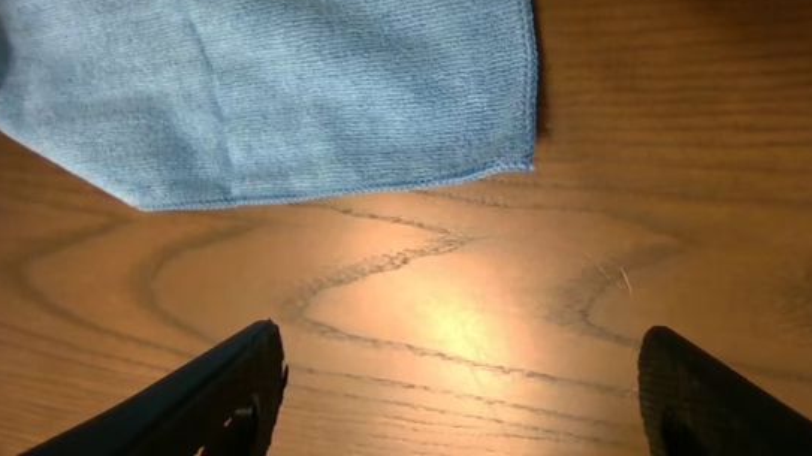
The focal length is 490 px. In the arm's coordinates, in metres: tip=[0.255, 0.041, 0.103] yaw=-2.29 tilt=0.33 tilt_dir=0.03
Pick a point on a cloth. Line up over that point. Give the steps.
Cloth: pixel (241, 60)
Spot straight below the gripper: (520, 218)
Gap right in the image ≈ -0.130 m
Gap up in the image ≈ 0.065 m
Image right, in the arm's axes = (cos(yaw), sin(yaw)) = (cos(-2.29), sin(-2.29)) = (-0.659, -0.752)
Image up, in the arm's axes = (-sin(yaw), cos(yaw)) = (0.752, -0.659)
Move = gap right × image right + gap up × image up = -0.130 × (-0.659, -0.752) + 0.065 × (0.752, -0.659) = (0.135, 0.055) m
Target = tip + move = (0.255, 0.041) + (0.135, 0.055) = (0.390, 0.096) m
Distance to move = √(0.135² + 0.055²) = 0.146 m
Lined up before the move (within 0.02 m)? 0.146 ≥ 0.02, so no
